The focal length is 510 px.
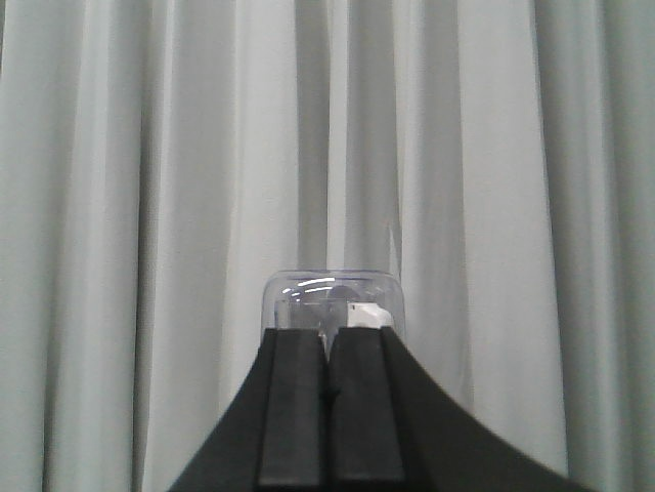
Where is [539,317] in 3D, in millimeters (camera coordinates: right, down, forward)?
(320, 131, 773)

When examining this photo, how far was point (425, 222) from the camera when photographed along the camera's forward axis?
0.80 meters

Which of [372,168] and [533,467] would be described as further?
[372,168]

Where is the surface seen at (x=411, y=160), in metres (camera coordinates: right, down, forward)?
(0.130, -0.109, 0.787)

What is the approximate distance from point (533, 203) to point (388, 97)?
277 mm

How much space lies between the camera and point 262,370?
93mm

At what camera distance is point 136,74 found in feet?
2.65

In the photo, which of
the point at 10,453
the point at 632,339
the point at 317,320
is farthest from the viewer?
the point at 632,339

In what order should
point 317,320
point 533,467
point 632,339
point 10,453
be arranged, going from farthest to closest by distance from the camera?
1. point 632,339
2. point 10,453
3. point 317,320
4. point 533,467

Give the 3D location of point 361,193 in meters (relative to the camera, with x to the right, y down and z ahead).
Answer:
(0.053, -0.059, 0.804)

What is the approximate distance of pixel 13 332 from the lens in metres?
0.76

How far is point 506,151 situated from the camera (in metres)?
0.79

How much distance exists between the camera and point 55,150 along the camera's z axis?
804 mm

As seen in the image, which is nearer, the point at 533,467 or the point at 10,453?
the point at 533,467

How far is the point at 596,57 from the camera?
776mm

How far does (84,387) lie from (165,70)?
503 millimetres

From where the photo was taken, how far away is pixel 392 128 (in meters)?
0.81

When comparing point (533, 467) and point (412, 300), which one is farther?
point (412, 300)

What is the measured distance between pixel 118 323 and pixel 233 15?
523mm

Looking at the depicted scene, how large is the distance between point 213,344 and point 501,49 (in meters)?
0.64

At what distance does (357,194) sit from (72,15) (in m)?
0.54

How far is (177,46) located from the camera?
2.632 ft

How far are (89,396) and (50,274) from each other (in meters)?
0.20
